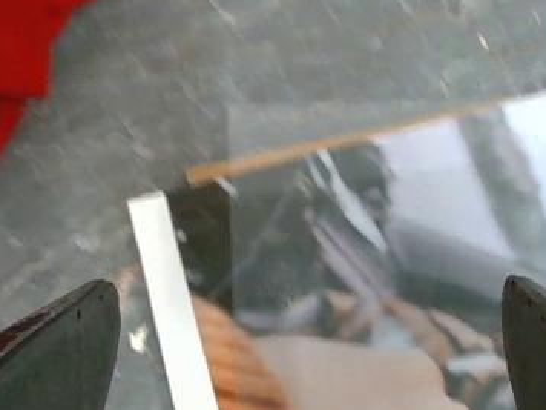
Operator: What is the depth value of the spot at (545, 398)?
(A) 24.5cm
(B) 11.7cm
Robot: (B)
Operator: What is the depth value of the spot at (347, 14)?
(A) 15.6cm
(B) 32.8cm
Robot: (B)
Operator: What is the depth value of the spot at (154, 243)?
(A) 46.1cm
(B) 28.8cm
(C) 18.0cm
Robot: (B)
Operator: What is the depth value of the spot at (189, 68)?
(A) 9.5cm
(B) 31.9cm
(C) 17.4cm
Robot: (B)
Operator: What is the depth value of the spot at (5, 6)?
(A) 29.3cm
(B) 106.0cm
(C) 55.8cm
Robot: (A)
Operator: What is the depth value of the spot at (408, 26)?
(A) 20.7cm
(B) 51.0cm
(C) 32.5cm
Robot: (C)
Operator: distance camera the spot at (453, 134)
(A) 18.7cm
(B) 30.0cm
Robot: (B)
